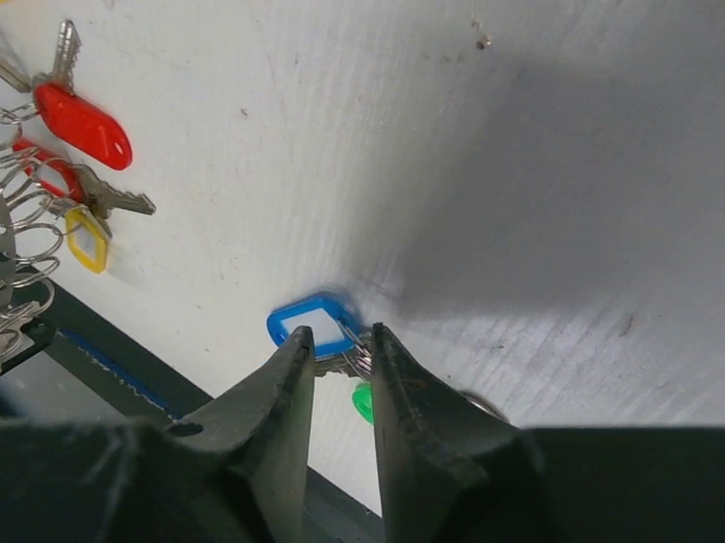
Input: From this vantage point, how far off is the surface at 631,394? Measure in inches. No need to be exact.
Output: 5
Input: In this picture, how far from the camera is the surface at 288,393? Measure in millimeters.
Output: 91
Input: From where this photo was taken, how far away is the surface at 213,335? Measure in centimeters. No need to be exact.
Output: 23
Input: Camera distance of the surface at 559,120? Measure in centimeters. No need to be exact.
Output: 10
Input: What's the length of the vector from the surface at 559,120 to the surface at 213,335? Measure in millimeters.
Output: 180
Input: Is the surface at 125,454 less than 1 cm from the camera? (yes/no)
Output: No
